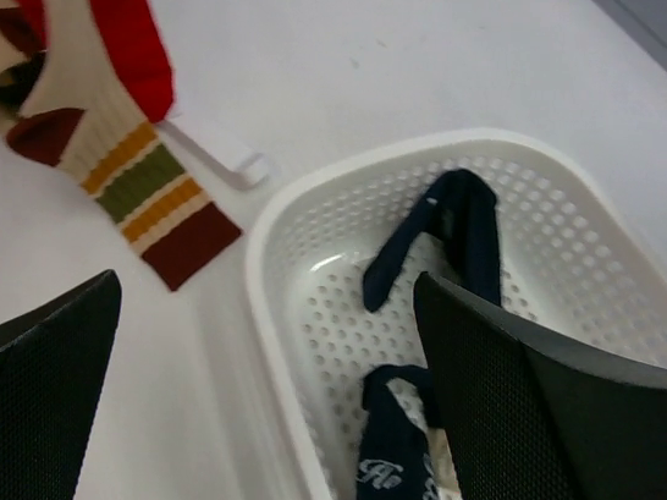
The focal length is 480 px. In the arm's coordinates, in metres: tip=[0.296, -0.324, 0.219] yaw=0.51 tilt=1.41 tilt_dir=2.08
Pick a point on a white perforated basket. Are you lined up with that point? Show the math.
White perforated basket: at (578, 276)
Spot straight below the gripper: (261, 407)
Offset right in the picture ≈ 0.216 m
Offset up in the picture ≈ 0.076 m
Picture right, in the arm's axes = (cos(yaw), sin(yaw)) = (cos(0.51), sin(0.51)) = (0.873, 0.488)
Picture up, in the arm's axes = (-sin(yaw), cos(yaw)) = (-0.488, 0.873)
Move = offset right * picture right + offset up * picture up = 0.216 * (0.873, 0.488) + 0.076 * (-0.488, 0.873) = (0.151, 0.172) m
New position = tip + move = (0.296, -0.324) + (0.151, 0.172) = (0.447, -0.152) m
Length of the move = sqrt(0.151^2 + 0.172^2) = 0.229 m
Lined up (within 0.02 m)? 0.229 >= 0.02, so no
